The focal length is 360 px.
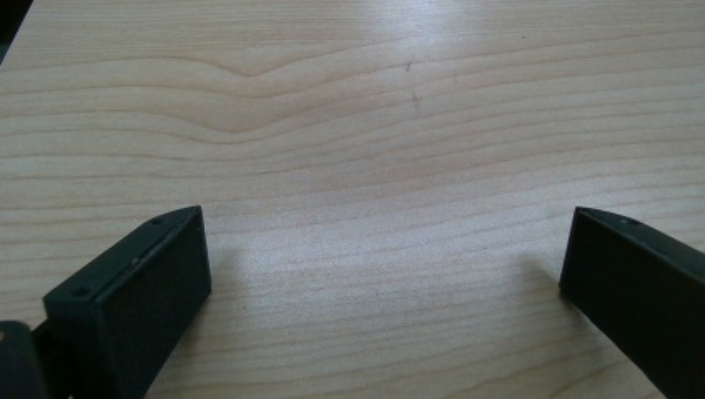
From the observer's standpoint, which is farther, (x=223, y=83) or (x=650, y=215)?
(x=223, y=83)

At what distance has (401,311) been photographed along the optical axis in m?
0.095

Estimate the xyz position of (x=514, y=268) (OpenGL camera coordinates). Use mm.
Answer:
(45, -19, -100)

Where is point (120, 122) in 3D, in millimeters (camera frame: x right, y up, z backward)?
(-79, 26, -121)

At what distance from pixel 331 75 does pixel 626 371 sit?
4.82 inches

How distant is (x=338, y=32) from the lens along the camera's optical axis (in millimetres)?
139

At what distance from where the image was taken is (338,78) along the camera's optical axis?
12.9 cm

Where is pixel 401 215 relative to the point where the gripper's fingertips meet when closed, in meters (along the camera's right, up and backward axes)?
(0.005, 0.003, 0.007)

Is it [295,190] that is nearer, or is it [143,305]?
[143,305]

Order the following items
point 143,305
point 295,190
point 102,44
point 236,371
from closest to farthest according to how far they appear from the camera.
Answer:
point 143,305 < point 236,371 < point 295,190 < point 102,44

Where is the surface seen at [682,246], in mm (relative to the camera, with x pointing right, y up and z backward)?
(60, -9, -65)

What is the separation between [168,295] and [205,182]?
49 mm

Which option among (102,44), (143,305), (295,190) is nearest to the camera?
(143,305)

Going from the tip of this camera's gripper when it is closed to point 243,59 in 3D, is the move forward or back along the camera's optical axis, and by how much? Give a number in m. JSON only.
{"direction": "forward", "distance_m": 0.020}

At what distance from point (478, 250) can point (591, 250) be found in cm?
3.0

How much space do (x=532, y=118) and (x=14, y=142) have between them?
0.568ft

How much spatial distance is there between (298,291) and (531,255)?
0.066m

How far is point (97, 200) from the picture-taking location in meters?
0.109

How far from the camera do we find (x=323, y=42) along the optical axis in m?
0.137

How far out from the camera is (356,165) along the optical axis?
11.4 centimetres

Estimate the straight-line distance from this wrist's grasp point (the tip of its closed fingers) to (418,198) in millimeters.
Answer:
13

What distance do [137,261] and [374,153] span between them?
0.074m

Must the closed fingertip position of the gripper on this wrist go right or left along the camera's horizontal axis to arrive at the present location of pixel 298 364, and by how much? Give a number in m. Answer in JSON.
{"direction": "left", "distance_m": 0.023}

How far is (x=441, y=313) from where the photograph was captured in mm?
95

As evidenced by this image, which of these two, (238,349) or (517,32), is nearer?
(238,349)

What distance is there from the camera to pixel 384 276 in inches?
3.91

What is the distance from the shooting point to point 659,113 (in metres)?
0.123
